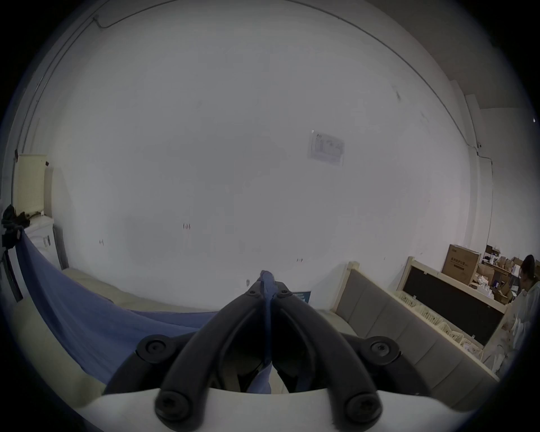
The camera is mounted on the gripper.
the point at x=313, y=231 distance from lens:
83.0 centimeters
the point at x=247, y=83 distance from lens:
64.4 centimeters
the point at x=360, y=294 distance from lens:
69.2 centimeters
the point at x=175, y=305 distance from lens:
70.4 centimeters
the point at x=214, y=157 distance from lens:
68.6 centimeters
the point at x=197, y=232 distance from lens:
72.3 centimeters
